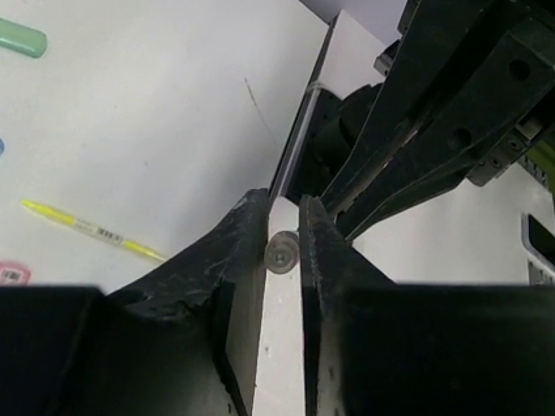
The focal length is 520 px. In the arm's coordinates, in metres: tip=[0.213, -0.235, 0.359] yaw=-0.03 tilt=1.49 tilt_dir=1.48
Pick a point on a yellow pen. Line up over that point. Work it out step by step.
Yellow pen: at (89, 228)
Going straight down, the gripper lands at: (27, 372)
Gap right in the picture ≈ 0.017 m
Gap up in the picture ≈ 0.124 m
Picture right, in the arm's axes = (cos(yaw), sin(yaw)) = (cos(-0.03), sin(-0.03)) = (1.000, -0.030)
Picture up, in the arm's axes = (-sin(yaw), cos(yaw)) = (0.030, 1.000)
Move = gap right × picture right + gap up × picture up = 0.017 × (1.000, -0.030) + 0.124 × (0.030, 1.000) = (0.021, 0.123) m
Goal = tip + move = (0.213, -0.235) + (0.021, 0.123) = (0.234, -0.112) m
Length of the move = √(0.021² + 0.123²) = 0.125 m
Lined up before the move (within 0.02 m)? 0.125 ≥ 0.02, so no
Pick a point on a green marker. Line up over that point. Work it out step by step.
Green marker: at (11, 35)
Going straight down, the gripper lands at: (27, 372)
Gap right in the picture ≈ -0.101 m
Gap up in the picture ≈ 0.282 m
Picture right, in the arm's axes = (cos(yaw), sin(yaw)) = (cos(-0.03), sin(-0.03)) = (1.000, -0.030)
Picture up, in the arm's axes = (-sin(yaw), cos(yaw)) = (0.030, 1.000)
Move = gap right × picture right + gap up × picture up = -0.101 × (1.000, -0.030) + 0.282 × (0.030, 1.000) = (-0.093, 0.285) m
Goal = tip + move = (0.213, -0.235) + (-0.093, 0.285) = (0.120, 0.050) m
Length of the move = √((-0.093)² + 0.285²) = 0.300 m
Lined up before the move (within 0.02 m)? 0.300 ≥ 0.02, so no
